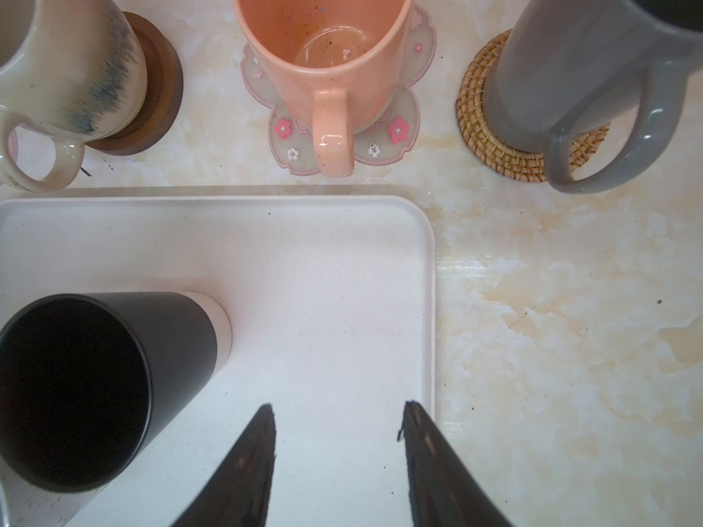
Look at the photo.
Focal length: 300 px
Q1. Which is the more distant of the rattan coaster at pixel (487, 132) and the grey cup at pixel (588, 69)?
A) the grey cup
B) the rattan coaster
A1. B

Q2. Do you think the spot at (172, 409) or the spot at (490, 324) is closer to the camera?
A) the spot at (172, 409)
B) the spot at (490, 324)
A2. A

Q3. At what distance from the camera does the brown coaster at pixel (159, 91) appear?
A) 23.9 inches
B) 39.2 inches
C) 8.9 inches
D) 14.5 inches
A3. C

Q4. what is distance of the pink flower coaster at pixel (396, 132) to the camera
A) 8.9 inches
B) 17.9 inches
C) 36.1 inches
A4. A

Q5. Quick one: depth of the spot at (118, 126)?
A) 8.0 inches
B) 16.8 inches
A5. A

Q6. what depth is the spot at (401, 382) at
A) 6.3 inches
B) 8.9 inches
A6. B

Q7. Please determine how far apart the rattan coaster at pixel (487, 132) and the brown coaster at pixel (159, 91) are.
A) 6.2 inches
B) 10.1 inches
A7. B

